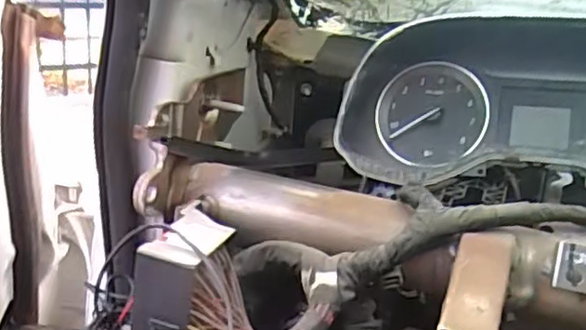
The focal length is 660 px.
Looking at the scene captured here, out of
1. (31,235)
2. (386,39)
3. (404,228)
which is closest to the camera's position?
(404,228)

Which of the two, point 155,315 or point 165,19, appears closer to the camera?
point 155,315

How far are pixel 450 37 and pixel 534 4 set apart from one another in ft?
0.622

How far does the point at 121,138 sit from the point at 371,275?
0.755ft

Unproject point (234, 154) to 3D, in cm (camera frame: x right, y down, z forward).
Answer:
(-5.3, -0.9, 61.1)

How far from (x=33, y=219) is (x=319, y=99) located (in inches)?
12.46

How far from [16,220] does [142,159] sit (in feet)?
0.482

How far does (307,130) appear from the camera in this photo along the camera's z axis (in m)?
0.784

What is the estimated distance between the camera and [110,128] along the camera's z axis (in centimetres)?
54.8

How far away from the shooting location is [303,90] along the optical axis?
0.734 m

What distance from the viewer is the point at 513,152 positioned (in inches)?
21.29

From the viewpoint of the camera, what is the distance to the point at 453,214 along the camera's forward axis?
49.3cm

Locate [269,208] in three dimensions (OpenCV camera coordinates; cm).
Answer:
(-1.9, 3.7, 55.9)

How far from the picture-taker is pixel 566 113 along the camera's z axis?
0.547 m

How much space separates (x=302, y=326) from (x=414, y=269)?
0.329 feet

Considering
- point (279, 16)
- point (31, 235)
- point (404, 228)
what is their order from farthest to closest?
point (279, 16) → point (31, 235) → point (404, 228)

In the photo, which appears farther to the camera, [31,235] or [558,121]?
[31,235]

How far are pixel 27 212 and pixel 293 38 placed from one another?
12.80 inches

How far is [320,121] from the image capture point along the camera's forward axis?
769mm

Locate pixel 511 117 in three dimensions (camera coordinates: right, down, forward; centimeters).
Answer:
(18.9, -4.1, 55.8)

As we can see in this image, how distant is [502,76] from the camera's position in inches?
22.39

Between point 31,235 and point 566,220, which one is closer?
point 566,220

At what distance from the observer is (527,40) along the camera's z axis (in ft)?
1.737
